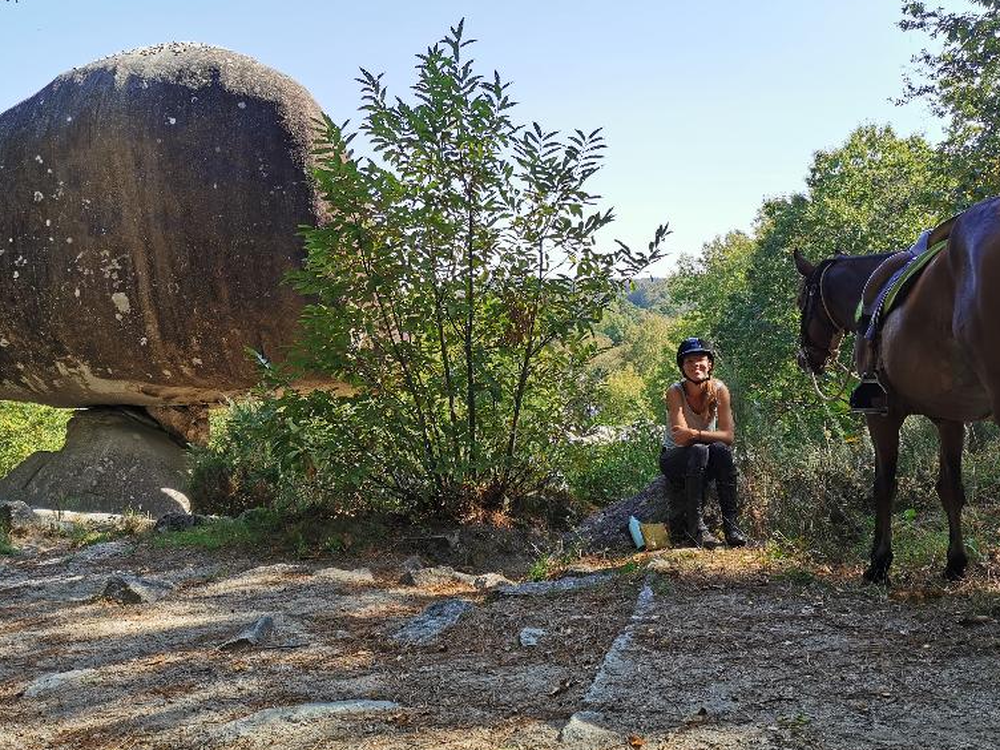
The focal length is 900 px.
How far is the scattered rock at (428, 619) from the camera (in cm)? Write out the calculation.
Opposite edges: (401, 645), (463, 599)
Real span ~ 37.7 cm
Apparent span = sqrt((463 - 401)**2 + (645 - 599)**2) = 77 px
Depth = focal length * real span / apparent span = 900 * 37.7 / 77 = 440.6 cm
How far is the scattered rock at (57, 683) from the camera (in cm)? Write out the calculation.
Opposite edges: (22, 692), (95, 669)
Real span ~ 31.1 cm
Apparent span = sqrt((95 - 22)**2 + (692 - 669)**2) = 77 px
Depth = focal length * real span / apparent span = 900 * 31.1 / 77 = 363.5 cm
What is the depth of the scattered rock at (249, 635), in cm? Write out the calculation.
Opposite edges: (220, 650), (271, 616)
Real span ~ 28.7 cm
Apparent span = sqrt((271 - 220)**2 + (650 - 616)**2) = 61 px
Depth = focal length * real span / apparent span = 900 * 28.7 / 61 = 423.4 cm
